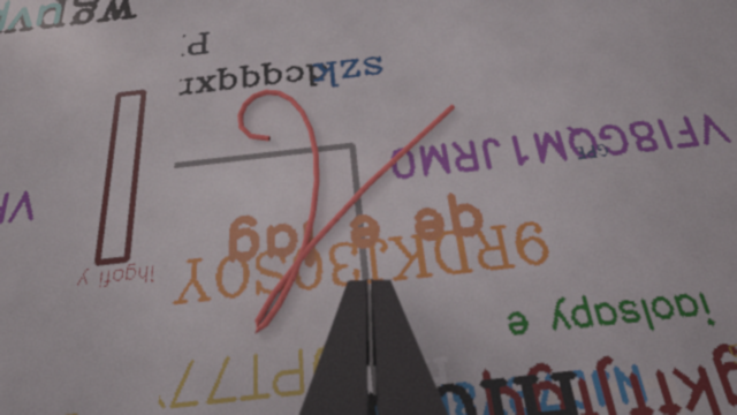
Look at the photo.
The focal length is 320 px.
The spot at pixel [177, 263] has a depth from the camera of 16.5 centimeters.
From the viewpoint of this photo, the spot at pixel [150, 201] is 17.4 centimeters away.
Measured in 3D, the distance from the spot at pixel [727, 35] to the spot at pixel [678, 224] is 12.7 centimeters.
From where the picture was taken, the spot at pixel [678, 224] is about 16.0 centimeters away.
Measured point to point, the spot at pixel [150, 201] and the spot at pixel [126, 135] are 4.6 centimeters apart.
